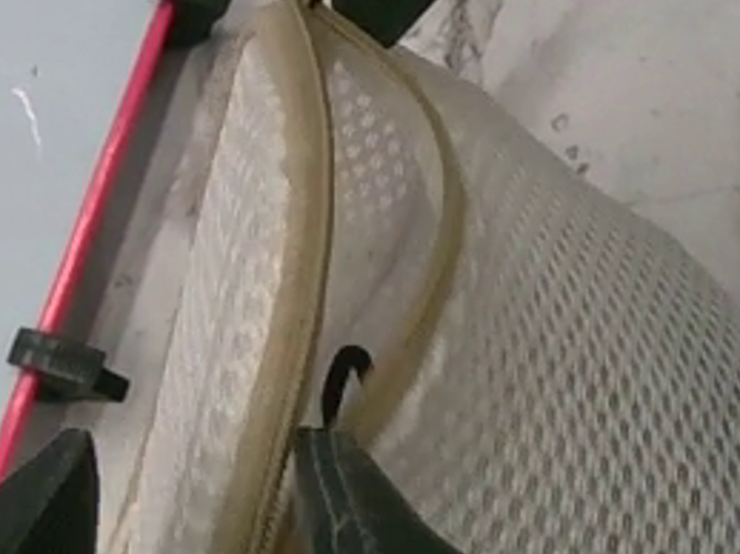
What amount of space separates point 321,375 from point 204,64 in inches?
13.54

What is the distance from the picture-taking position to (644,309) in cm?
19.6

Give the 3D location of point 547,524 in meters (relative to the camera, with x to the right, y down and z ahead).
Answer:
(0.024, 0.034, 0.171)

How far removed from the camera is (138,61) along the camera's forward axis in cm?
44.3

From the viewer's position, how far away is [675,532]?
0.19 meters

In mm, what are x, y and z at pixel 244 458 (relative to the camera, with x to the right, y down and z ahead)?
(-15, 21, 140)

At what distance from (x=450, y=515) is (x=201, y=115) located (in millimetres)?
326

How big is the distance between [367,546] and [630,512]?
0.287ft

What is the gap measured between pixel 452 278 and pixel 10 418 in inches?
10.39

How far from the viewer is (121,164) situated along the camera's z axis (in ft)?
1.54

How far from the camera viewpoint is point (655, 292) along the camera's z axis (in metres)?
0.20

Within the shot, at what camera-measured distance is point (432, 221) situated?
170 millimetres

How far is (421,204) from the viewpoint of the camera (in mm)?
170

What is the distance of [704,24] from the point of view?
389 mm

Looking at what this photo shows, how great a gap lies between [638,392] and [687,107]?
8.32 inches

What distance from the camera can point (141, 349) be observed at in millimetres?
431

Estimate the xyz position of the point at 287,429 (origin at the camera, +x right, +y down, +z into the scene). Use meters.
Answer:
(-0.010, 0.018, 0.142)
